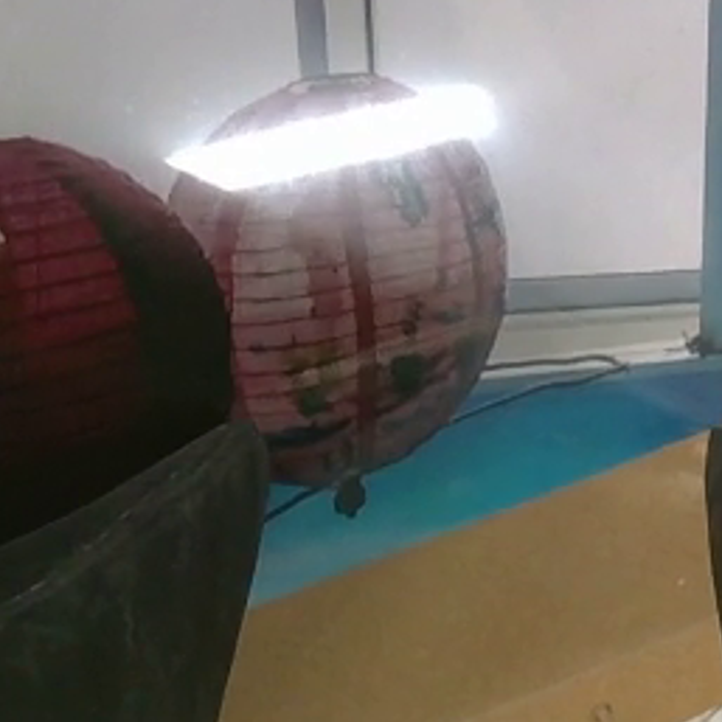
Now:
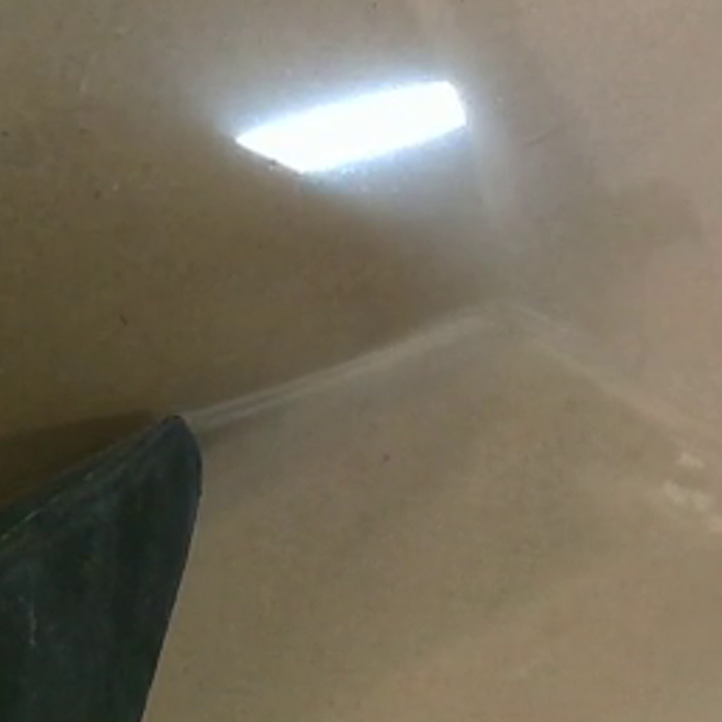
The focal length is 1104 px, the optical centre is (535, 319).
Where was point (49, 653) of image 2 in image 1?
on the gripper
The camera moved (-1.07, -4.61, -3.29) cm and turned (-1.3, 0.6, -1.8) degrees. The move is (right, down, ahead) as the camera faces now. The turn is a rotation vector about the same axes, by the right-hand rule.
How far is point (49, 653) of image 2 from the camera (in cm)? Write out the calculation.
In image 1: it moves with the camera, so can't triangulate
Depth by eye ≈ 10.4 cm
